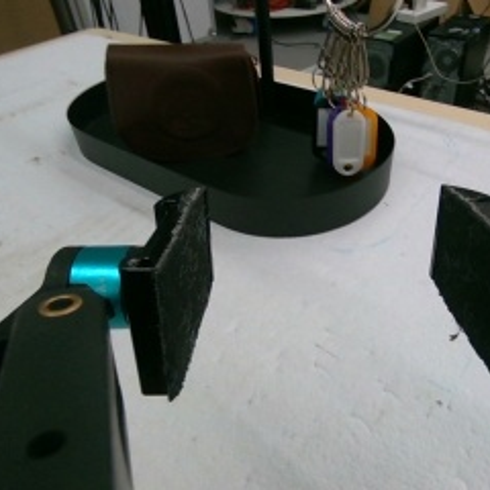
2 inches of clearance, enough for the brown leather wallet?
No
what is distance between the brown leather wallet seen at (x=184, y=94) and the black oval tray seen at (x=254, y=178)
~3.1 inches
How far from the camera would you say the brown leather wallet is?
~12.7 inches
